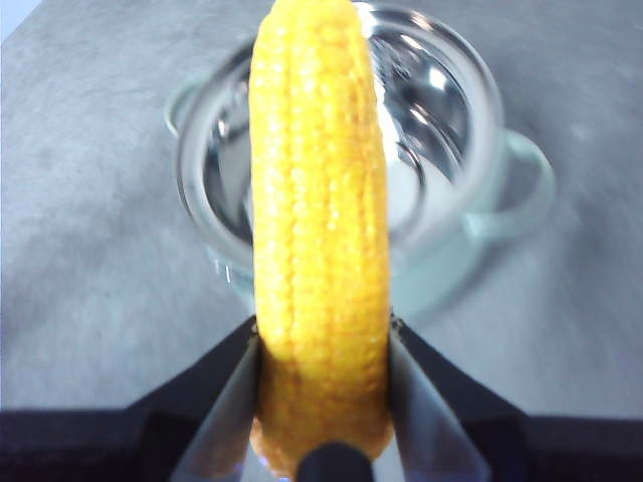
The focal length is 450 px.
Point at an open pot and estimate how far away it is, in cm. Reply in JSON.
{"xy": [442, 171], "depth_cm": 40.8}
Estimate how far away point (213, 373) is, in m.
0.095
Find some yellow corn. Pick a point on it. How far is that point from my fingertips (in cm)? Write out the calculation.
Where the fingertips would meet: pixel (329, 326), depth ≈ 13.4 cm
Yellow corn: pixel (319, 222), depth ≈ 10.5 cm
Forward = object depth − fingertip depth = 10.5 − 13.4 = -2.9 cm
Right of the fingertips ≈ -0.2 cm
Down from the fingertips ≈ -3.0 cm
Straight-line distance = √(forward² + right² + down²) = √((-2.9)² + (-0.2)² + (-3.0)²) = 4.2 cm
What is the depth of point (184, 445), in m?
0.070
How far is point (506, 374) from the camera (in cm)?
35.6
